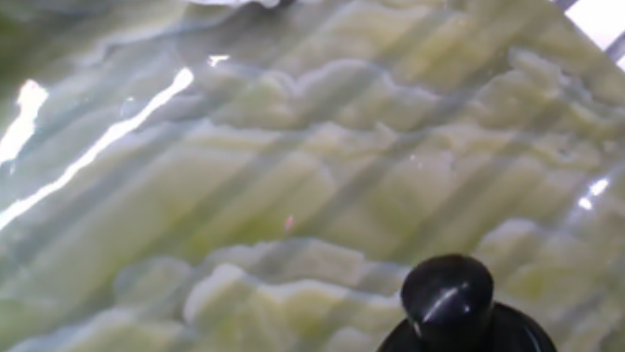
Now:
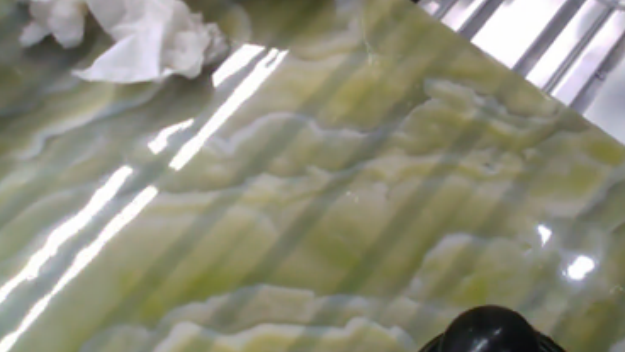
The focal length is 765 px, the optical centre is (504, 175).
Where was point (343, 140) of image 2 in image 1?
[416, 99]
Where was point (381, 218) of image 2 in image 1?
[443, 189]
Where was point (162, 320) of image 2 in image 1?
[206, 258]
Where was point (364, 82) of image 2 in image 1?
[446, 40]
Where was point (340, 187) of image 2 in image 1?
[405, 150]
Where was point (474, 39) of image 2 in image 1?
[569, 12]
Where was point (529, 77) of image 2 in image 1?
[620, 63]
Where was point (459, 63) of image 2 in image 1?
[549, 36]
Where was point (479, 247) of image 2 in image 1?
[542, 237]
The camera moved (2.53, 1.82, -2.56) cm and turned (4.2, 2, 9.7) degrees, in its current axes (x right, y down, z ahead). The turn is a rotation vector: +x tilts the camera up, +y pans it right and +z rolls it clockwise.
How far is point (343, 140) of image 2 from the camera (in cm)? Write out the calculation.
In image 1: (416, 99)
Lens distortion: small
Corrected for the turn = (416, 99) rotated by (-4.2, -2, -9.7) degrees = (382, 173)
Parallax in x = 382 - 343 = 39 px
Pixels from centre = 382 - 504 = -122 px
Depth = (focal length * move right - pixels from centre * move ahead) / parallax = (765 * 2.53 - (-122) * (-2.56)) / 39 = (1935.45 - 312.32) / 39 = 1623.13 / 39 = 41.6 cm
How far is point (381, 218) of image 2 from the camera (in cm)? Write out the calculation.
In image 1: (443, 189)
Lens distortion: small
Corrected for the turn = (443, 189) rotated by (-4.2, -2, -9.7) degrees = (424, 258)
Parallax in x = 424 - 381 = 43 px
Pixels from centre = 424 - 504 = -80 px
Depth = (focal length * move right - pixels from centre * move ahead) / parallax = (765 * 2.53 - (-80) * (-2.56)) / 43 = (1935.45 - 204.8) / 43 = 1730.65 / 43 = 40.2 cm
